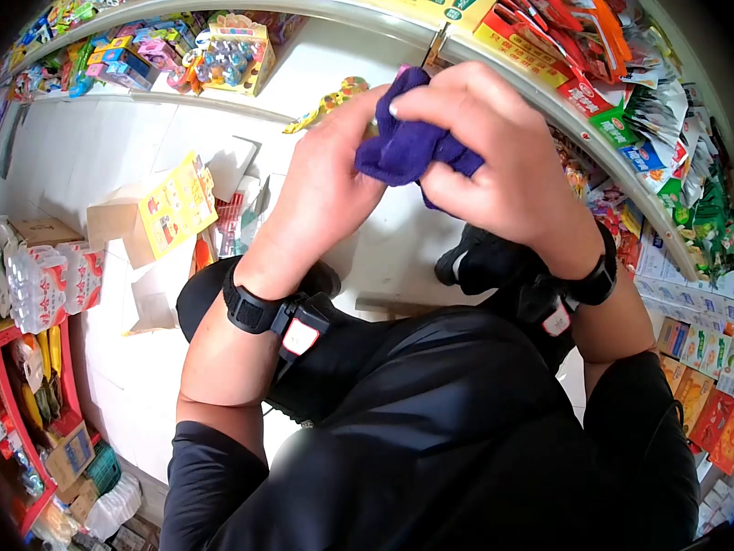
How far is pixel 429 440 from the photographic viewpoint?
204mm

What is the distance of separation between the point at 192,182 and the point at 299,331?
652 mm

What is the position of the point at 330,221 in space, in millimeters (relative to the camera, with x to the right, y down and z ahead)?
(-25, -37, 192)

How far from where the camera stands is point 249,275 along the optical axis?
0.685ft

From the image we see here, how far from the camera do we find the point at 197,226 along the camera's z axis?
26.52 inches

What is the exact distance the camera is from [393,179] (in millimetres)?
153

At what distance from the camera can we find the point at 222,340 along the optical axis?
0.733 feet

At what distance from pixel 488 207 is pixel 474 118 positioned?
0.177 ft

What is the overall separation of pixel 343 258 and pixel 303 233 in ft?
2.079

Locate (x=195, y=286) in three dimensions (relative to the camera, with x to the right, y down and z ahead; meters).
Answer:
(-0.220, 0.014, 0.314)

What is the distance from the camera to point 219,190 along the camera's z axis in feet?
2.449

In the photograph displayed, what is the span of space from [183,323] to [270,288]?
194 millimetres

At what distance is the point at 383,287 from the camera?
846 millimetres

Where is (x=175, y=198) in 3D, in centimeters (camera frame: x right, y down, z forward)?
(-55.6, -22.5, 65.8)

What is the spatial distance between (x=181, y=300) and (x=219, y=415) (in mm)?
171

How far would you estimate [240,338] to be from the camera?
0.226m

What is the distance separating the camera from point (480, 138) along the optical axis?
0.386ft
